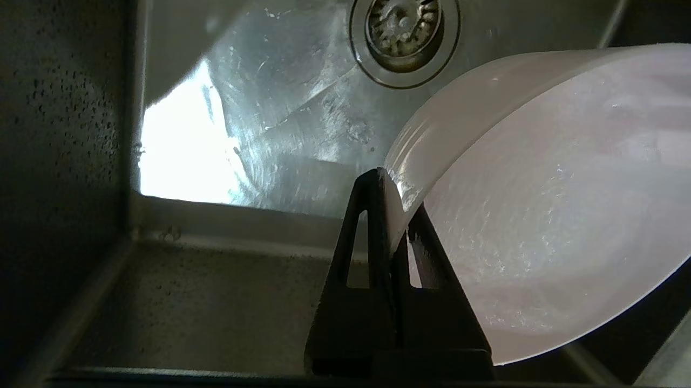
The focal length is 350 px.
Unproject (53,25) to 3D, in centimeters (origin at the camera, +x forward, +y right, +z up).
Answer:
(19.6, -16.5, 9.8)

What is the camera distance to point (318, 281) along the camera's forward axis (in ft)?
1.277

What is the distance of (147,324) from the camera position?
292 mm

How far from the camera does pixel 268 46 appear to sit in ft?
1.104

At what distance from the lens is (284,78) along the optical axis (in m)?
0.350

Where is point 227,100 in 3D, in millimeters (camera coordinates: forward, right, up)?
(346, -117, 97)

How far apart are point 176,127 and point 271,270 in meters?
0.178

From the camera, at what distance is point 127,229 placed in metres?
0.366

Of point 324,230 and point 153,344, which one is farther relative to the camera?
point 324,230

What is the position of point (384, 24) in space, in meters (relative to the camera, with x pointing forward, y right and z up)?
(0.352, 0.039, 0.176)

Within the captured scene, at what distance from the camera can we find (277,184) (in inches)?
15.33

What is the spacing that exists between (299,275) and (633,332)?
33.6 centimetres

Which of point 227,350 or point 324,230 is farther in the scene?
point 324,230

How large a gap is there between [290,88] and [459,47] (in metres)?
0.186

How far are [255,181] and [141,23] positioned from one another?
0.176m

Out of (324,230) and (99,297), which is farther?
(324,230)

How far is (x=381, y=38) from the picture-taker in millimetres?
357

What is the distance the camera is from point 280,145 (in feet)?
1.228

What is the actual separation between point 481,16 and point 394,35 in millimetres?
96

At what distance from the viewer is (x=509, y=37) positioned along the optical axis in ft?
1.240

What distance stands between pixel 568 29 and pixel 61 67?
0.467 metres
